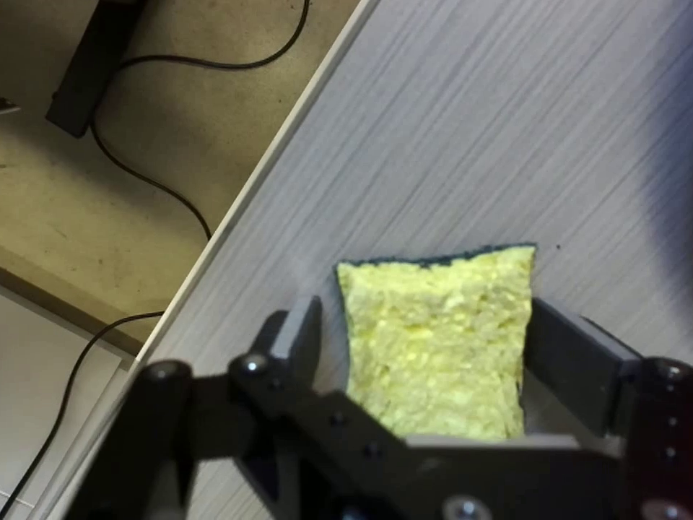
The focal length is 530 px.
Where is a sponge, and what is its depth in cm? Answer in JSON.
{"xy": [434, 339], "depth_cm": 14.9}
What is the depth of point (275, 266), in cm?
15.2
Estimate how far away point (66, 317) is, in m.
1.197
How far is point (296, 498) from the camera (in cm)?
9.9
